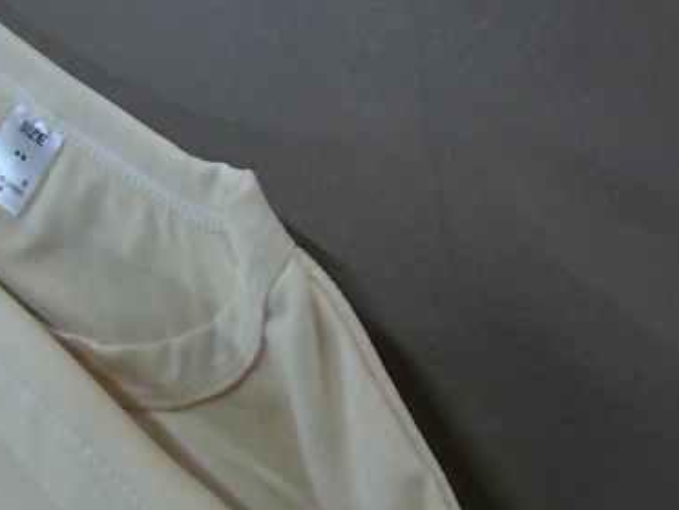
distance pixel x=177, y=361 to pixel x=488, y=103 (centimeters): 10.4
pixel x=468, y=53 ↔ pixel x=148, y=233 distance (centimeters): 9.7
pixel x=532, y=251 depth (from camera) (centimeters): 20.0
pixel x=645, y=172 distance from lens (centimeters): 19.3
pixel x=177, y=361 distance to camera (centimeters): 22.5
